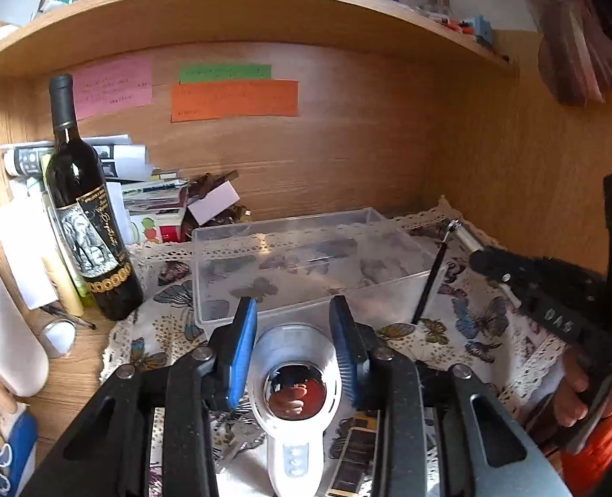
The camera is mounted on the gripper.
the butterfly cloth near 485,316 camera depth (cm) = 28.4
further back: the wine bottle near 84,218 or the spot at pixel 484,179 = spot at pixel 484,179
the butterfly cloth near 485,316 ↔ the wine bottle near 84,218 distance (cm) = 48.5
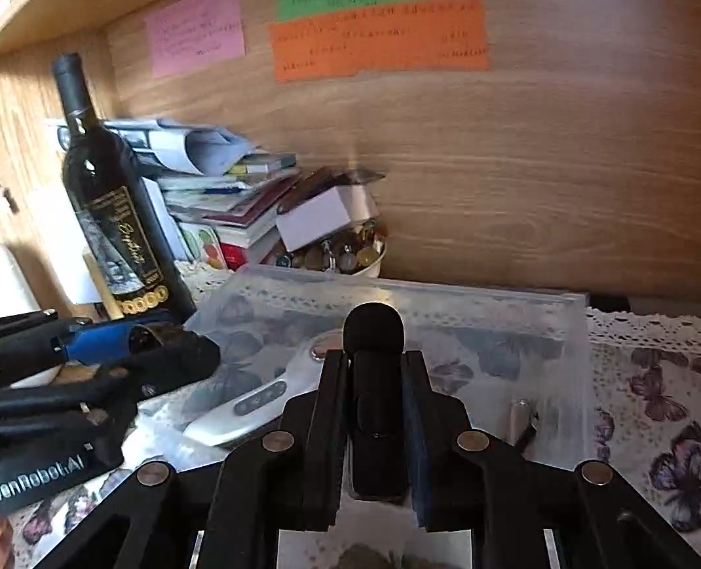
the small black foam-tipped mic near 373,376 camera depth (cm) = 11.2
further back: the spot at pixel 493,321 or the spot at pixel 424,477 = spot at pixel 493,321
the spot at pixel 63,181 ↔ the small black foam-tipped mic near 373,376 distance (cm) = 33.0
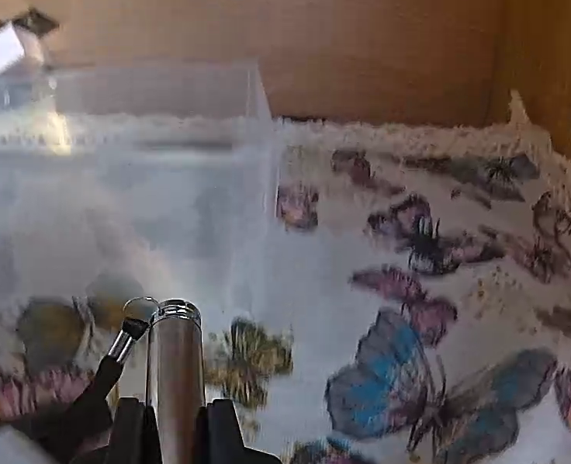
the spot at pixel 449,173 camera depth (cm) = 35.4
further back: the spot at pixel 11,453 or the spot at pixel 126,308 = spot at pixel 126,308
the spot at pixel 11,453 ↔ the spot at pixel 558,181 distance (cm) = 36.9
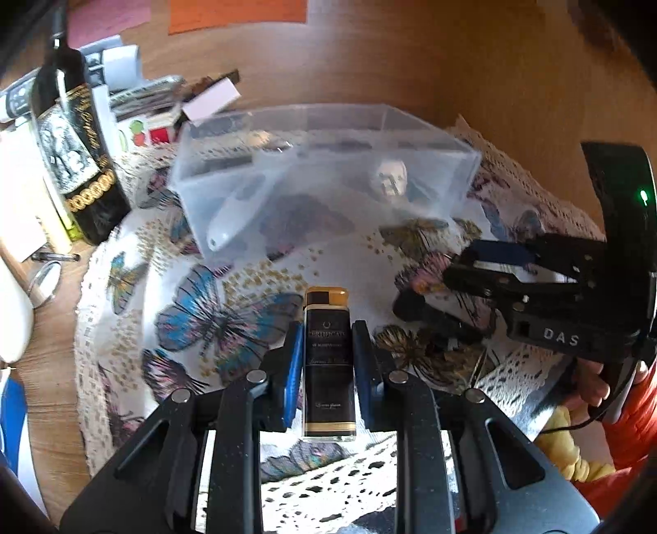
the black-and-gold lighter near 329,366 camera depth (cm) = 10.8
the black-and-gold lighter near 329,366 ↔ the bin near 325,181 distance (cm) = 10.9
